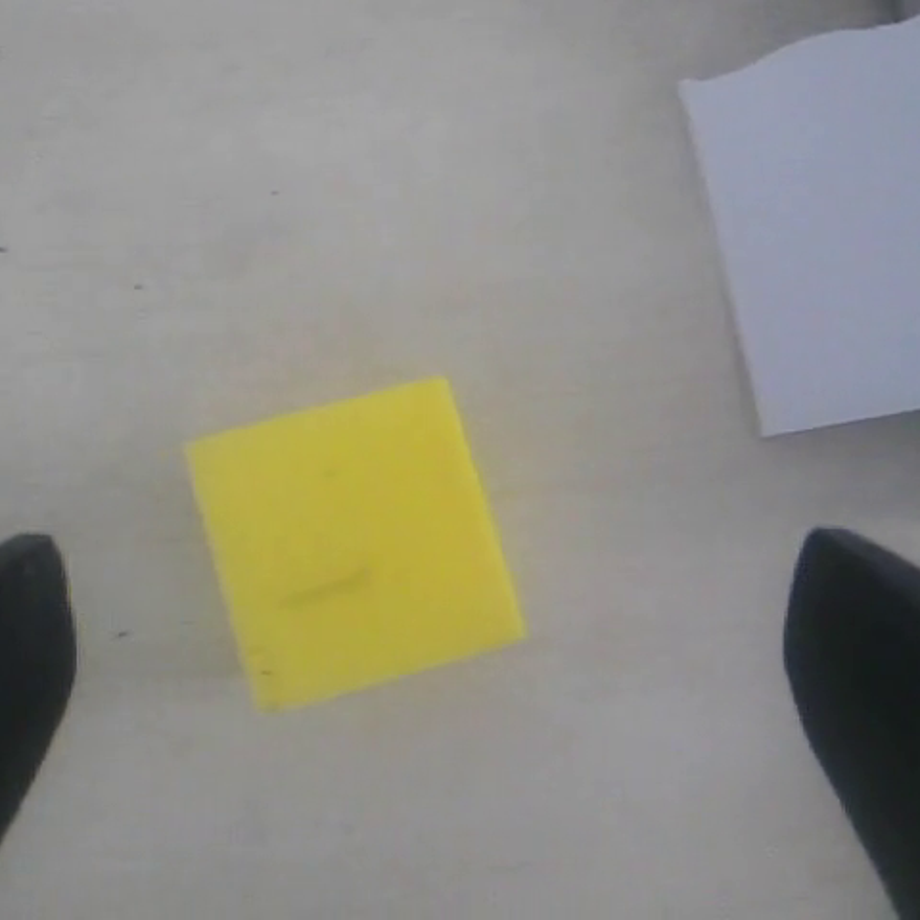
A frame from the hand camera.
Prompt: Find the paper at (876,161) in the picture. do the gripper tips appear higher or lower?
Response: Lower

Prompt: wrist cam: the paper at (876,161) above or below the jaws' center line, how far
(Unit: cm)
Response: Up 4.7cm

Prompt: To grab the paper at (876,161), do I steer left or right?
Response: Right

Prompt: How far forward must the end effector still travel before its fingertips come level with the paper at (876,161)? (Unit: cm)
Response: 15.4cm

